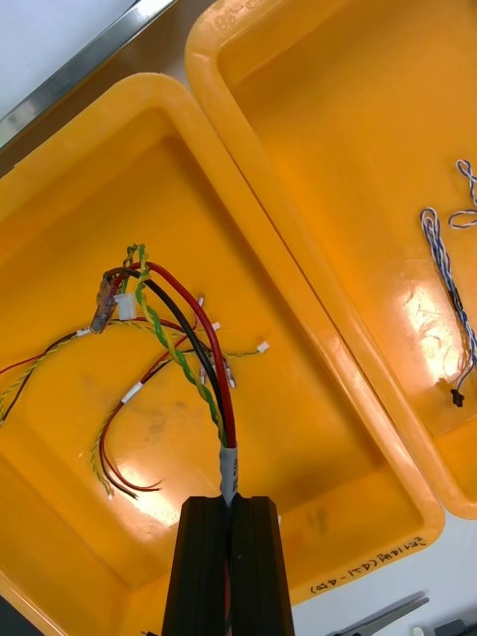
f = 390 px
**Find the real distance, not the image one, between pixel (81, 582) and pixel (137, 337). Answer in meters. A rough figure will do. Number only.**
0.22

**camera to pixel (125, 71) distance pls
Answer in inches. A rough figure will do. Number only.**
9

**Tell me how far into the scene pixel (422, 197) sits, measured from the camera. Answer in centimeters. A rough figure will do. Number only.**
26

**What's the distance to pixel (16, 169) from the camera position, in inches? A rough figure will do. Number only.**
8

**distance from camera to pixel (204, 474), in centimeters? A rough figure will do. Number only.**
33

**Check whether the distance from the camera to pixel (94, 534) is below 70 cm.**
Yep

